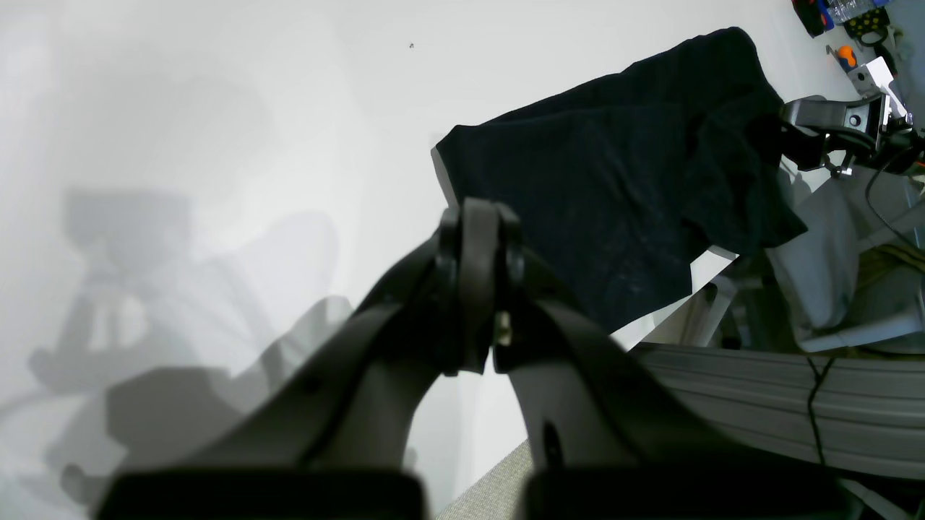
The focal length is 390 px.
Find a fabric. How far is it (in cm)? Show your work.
Pixel: (627, 165)
Endpoints: (592, 80), (673, 300)
Size in the image = √((673 − 592)² + (300 − 80)²) = 234 px
Real size ≈ 23.2 cm
Depth = focal length × real size ÷ size in the image = 390 × 23.2 ÷ 234 = 38.7 cm
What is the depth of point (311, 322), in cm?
24.3
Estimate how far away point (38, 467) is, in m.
0.183
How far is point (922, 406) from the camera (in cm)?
25.6
